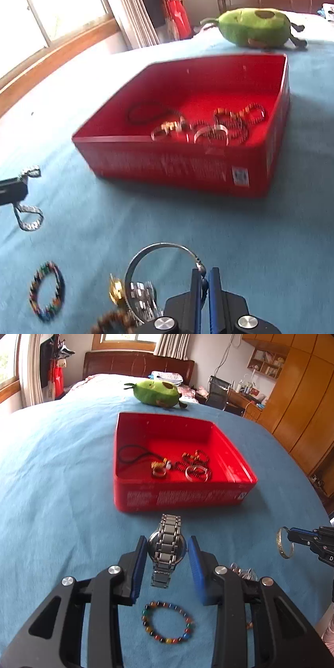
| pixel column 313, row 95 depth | 322 mm |
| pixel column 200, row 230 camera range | 222 mm |
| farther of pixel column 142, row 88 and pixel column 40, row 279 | pixel column 142, row 88 |
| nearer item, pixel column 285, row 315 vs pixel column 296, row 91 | pixel column 285, row 315 |
